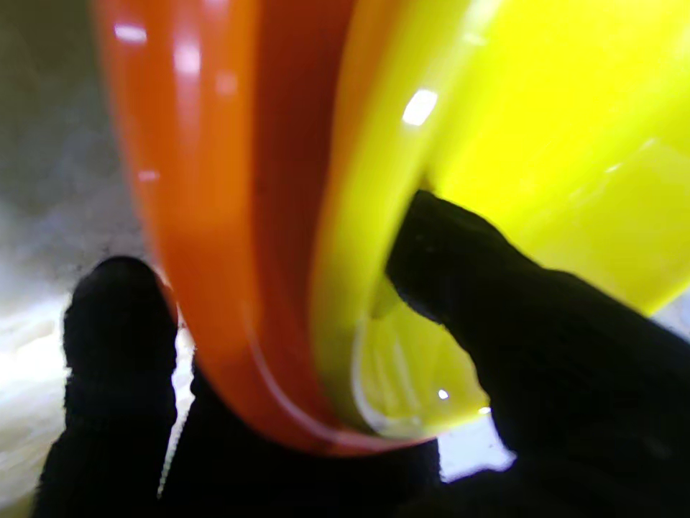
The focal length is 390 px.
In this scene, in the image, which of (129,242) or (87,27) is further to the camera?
(129,242)

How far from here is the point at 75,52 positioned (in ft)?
0.216

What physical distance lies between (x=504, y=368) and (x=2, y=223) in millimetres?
108

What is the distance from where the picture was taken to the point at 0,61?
0.195ft

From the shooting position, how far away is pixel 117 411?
76 mm

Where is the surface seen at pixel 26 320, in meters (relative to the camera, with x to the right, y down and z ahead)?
(-0.095, 0.019, 0.107)

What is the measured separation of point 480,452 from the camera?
1.992ft

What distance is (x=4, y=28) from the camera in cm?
5.7

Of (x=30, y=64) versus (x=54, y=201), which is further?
(x=54, y=201)

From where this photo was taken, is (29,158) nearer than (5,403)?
Yes

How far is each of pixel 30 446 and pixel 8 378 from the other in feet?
0.232

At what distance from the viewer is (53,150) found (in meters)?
0.076

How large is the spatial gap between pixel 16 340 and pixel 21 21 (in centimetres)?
9.7

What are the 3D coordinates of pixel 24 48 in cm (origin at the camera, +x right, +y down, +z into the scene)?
(-5.4, -3.6, 6.0)

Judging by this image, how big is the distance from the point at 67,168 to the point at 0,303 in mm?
48

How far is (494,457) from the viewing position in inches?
24.10

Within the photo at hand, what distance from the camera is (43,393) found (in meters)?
0.141
